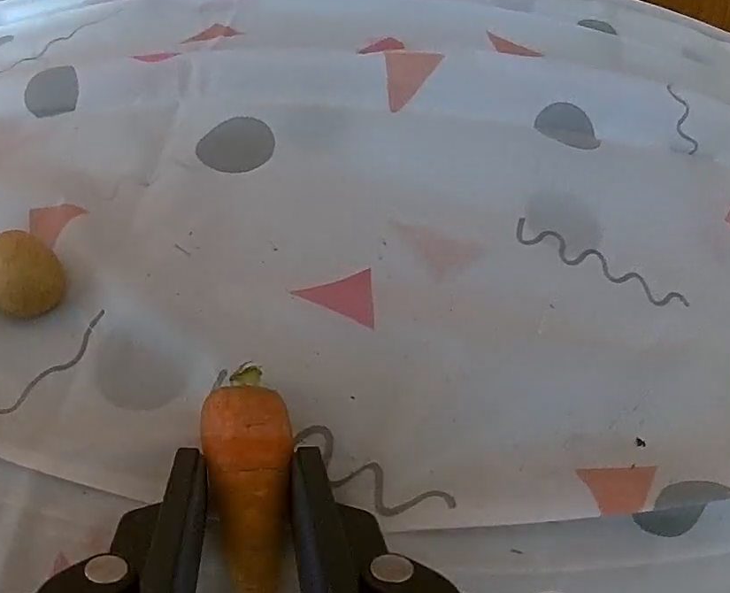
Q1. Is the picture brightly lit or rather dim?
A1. The lighting is rather dim and soft.

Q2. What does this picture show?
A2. A black gripper holds an orange carrot over a pale sheet printed with grey and pinkish shapes, with a rounded tan object at the left edge.

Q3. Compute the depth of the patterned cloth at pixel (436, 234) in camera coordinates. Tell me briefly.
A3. The patterned cloth at pixel (436, 234) sits 17.8 centimetres from the camera.

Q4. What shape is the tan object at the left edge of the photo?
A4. Rounded, like a ball or egg

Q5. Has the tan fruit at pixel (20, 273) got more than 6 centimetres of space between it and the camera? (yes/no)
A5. Yes.

